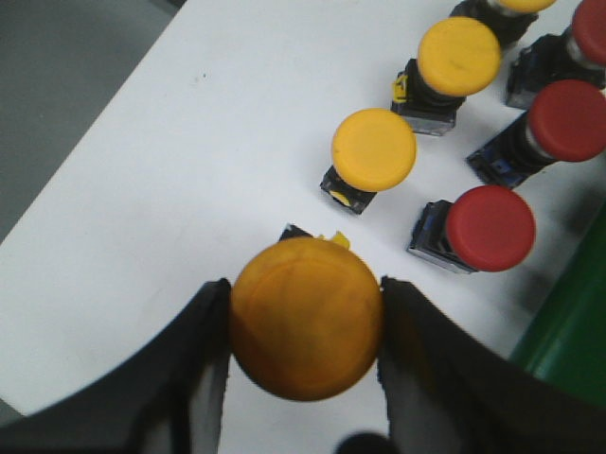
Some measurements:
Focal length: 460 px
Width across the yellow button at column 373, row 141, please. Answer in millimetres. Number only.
37
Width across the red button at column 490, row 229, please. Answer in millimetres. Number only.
37
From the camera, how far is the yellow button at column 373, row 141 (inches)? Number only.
8.2
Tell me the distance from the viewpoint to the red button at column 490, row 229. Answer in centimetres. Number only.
20.3
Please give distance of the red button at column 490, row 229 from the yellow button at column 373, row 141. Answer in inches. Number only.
2.5
